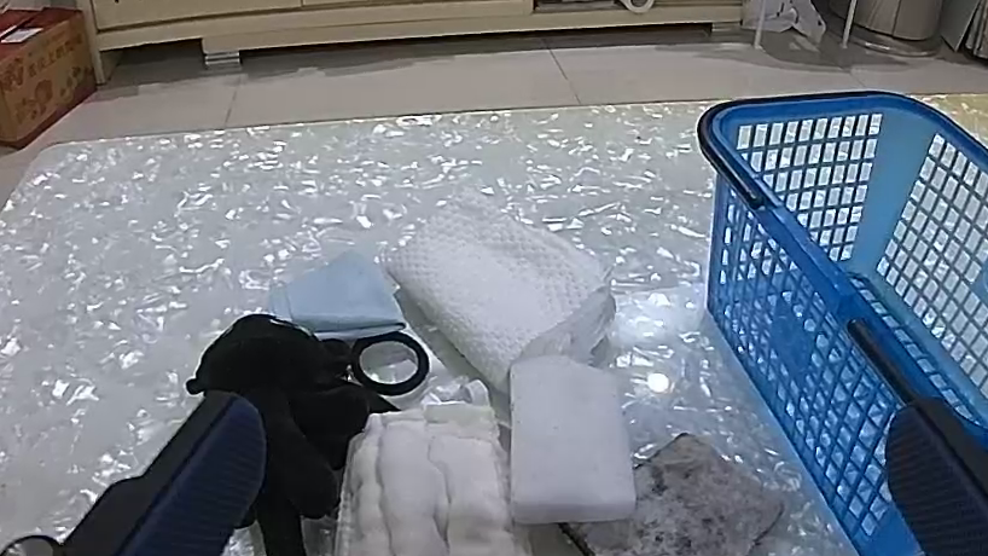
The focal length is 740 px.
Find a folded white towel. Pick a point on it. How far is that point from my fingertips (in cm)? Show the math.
Where the fingertips would meet: at (566, 372), depth ~ 13.1 cm
Folded white towel: at (499, 291), depth ~ 41.9 cm
Ahead = object depth - fingertip depth = 41.9 - 13.1 = 28.8 cm
Right of the fingertips ~ -3.9 cm
Down from the fingertips ~ 2.9 cm
Distance = sqrt(ahead**2 + right**2 + down**2) = sqrt(28.8**2 + (-3.9)**2 + 2.9**2) = 29.2 cm
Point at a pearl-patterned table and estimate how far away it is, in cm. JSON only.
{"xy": [100, 243], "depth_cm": 47.0}
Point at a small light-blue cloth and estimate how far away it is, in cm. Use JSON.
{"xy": [338, 300], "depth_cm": 43.0}
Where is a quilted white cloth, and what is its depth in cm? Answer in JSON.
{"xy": [435, 551], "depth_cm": 28.8}
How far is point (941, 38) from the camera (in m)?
2.135
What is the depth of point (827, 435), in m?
0.323
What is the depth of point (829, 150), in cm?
43.9
